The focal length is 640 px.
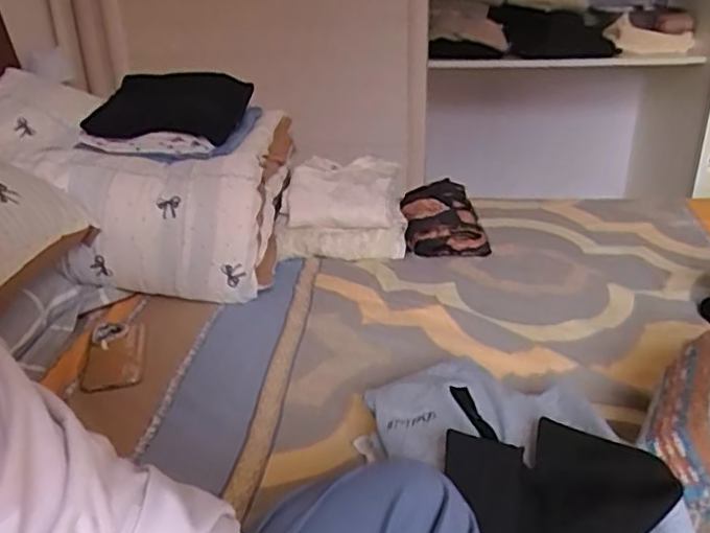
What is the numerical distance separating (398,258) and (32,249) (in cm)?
60.7

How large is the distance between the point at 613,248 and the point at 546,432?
69.2cm

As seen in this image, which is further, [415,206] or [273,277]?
[415,206]

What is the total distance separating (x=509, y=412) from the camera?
2.221 ft

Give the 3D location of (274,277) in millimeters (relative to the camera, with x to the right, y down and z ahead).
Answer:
(-140, 19, 1113)

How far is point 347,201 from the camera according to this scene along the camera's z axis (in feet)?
3.982

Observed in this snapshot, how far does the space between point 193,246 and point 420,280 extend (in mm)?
395

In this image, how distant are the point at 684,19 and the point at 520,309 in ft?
4.349

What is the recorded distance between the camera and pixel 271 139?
1.251 meters

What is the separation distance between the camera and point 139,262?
1044mm

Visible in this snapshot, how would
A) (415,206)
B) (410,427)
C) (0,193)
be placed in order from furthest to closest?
(415,206) > (0,193) > (410,427)

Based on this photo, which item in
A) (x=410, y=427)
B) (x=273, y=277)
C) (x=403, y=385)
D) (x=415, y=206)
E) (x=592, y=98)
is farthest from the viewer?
(x=592, y=98)

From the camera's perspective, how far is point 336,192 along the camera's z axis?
1224 millimetres

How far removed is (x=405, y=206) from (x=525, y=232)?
0.247m

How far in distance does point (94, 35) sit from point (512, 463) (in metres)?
1.774

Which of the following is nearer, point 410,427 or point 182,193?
point 410,427

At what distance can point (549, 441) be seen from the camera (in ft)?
1.977

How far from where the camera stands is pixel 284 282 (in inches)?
44.39

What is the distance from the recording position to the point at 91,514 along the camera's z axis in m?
0.276

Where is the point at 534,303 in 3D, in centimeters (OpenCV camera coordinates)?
(28.9, 6.0, 103.6)

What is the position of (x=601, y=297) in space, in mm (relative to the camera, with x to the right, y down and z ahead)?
(397, 50, 1033)

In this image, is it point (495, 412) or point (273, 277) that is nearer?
point (495, 412)

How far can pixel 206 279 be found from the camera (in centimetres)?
104.3
